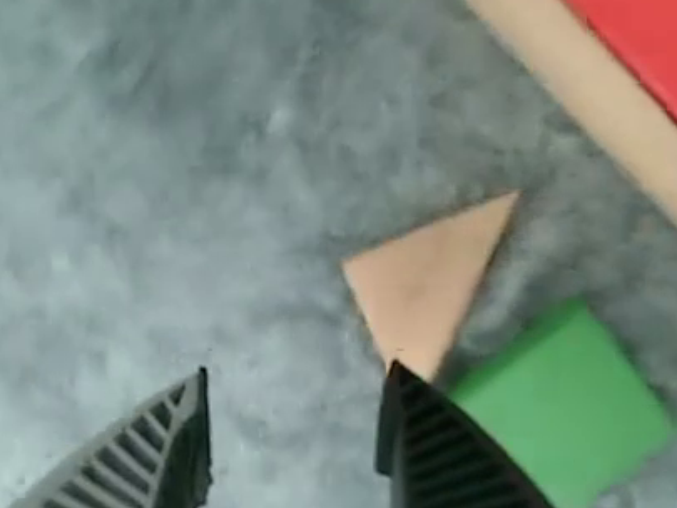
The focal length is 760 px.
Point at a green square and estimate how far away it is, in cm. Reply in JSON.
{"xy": [564, 406], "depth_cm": 15.2}
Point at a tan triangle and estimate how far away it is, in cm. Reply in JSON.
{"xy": [427, 286], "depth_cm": 15.4}
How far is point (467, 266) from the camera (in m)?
0.15
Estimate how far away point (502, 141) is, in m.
0.15
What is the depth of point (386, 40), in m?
0.15
